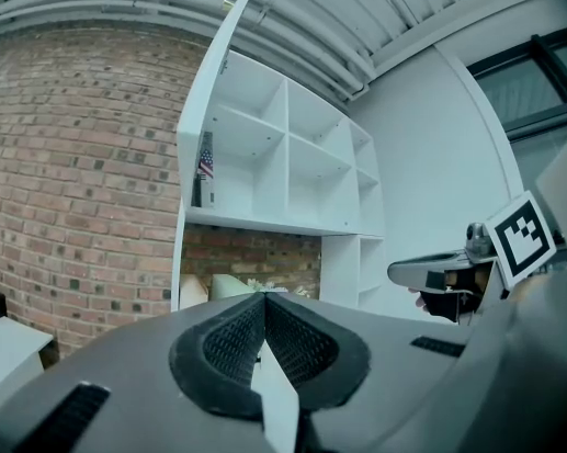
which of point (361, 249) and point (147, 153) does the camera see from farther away Point (361, 249).
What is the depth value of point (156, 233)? Roughly 51.8 cm.
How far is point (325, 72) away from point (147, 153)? Roughly 144.3 cm.
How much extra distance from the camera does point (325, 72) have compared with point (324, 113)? Roughly 27.8 cm.
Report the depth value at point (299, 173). Roughly 84.9 cm.
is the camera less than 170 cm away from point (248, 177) Yes.
